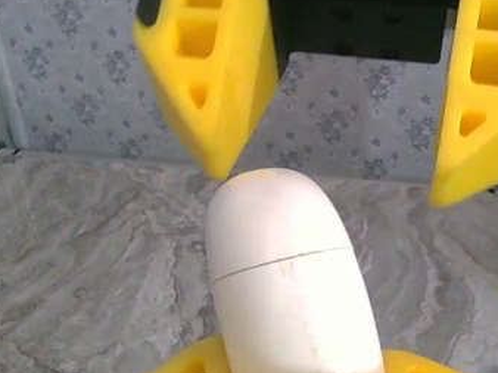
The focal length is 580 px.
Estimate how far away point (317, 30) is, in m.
0.192
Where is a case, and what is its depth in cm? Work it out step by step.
Position in the image: (295, 316)
Edge pixels: (226, 347), (372, 310)
Size in pixels = √((372 − 226)² + (347 − 310)²) = 151 px
True size ≈ 1.9 cm
Depth = focal length × true size / size in pixels = 580 × 1.9 / 151 = 7.3 cm
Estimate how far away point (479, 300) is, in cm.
53.0
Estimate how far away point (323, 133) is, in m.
0.770
